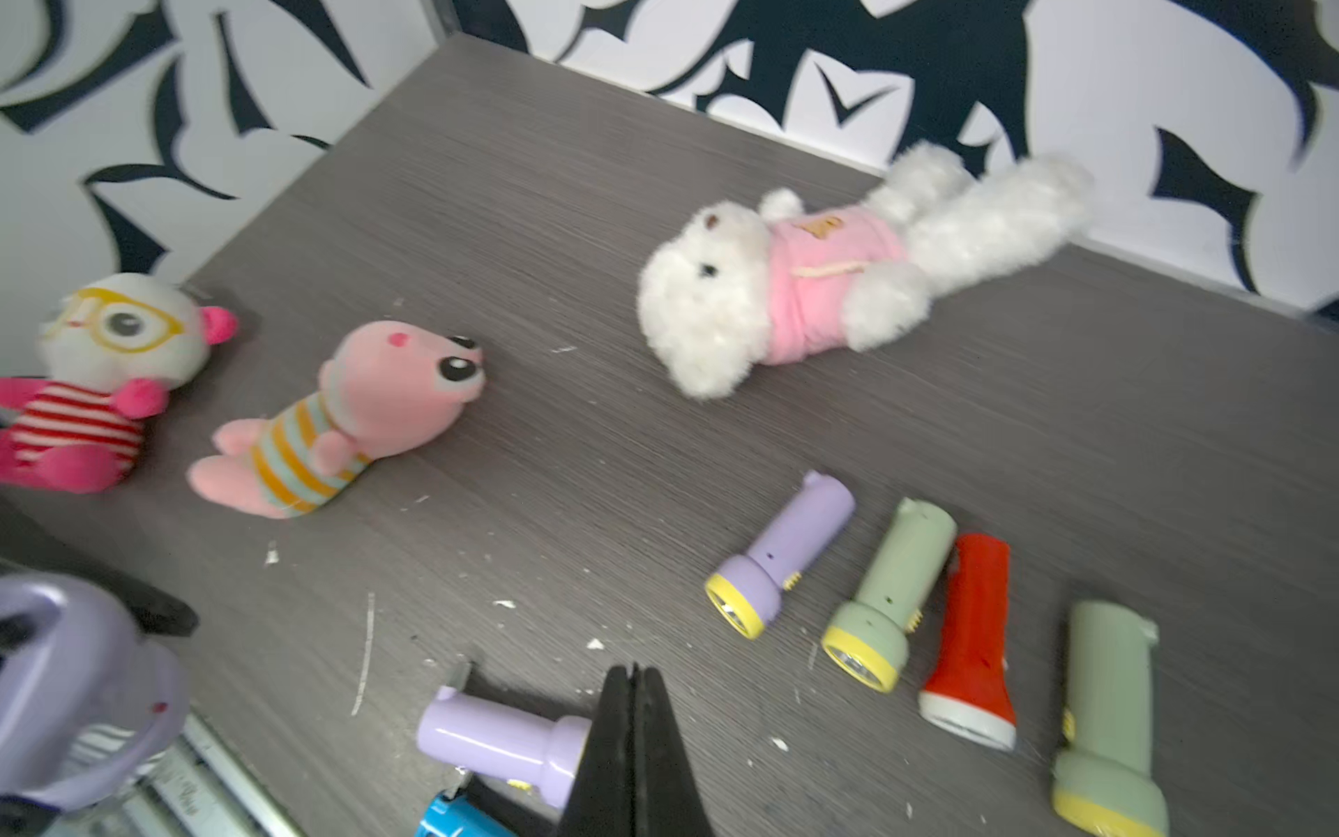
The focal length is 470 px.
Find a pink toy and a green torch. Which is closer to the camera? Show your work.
Pink toy: pixel (402, 376), depth ~ 34.6 cm
Green torch: pixel (872, 623), depth ~ 28.9 cm
Depths: 28.9 < 34.6
Closer to the camera: green torch
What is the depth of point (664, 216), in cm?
49.9
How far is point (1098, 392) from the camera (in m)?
0.380
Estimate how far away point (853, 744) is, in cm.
30.2
